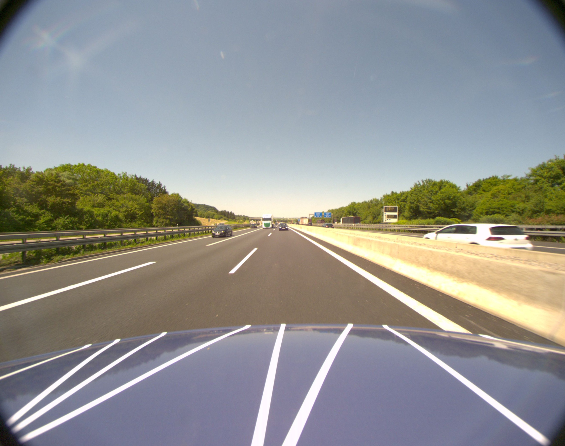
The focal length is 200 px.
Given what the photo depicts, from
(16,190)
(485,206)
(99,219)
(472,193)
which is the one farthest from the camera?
(472,193)

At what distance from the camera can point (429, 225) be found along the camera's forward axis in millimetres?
26567

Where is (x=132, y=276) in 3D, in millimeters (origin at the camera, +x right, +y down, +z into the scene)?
(-5122, 1724, 6729)

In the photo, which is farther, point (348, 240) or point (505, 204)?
point (505, 204)

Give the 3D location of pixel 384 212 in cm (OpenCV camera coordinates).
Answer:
(3509, -437, 6897)

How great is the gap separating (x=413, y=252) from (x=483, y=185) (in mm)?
60810

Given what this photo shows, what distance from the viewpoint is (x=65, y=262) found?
9.55 m

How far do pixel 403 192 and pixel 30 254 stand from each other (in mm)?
85341

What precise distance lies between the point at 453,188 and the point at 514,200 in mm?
9889

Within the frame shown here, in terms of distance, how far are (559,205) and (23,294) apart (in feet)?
173

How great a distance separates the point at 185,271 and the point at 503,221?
27.2 meters

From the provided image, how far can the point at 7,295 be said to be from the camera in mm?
5166

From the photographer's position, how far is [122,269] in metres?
7.72

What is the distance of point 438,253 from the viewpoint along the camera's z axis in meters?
6.56

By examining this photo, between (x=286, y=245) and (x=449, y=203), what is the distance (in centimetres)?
5004

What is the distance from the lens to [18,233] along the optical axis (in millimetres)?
19103

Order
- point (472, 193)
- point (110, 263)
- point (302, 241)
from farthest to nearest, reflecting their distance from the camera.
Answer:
point (472, 193), point (302, 241), point (110, 263)

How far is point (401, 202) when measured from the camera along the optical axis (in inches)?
2793

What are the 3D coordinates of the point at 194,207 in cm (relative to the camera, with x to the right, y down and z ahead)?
(-2847, -578, 6363)

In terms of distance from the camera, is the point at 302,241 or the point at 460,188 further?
the point at 460,188

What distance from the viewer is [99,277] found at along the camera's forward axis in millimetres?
6752

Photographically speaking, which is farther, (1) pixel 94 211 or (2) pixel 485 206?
(2) pixel 485 206

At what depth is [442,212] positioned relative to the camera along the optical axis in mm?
53230
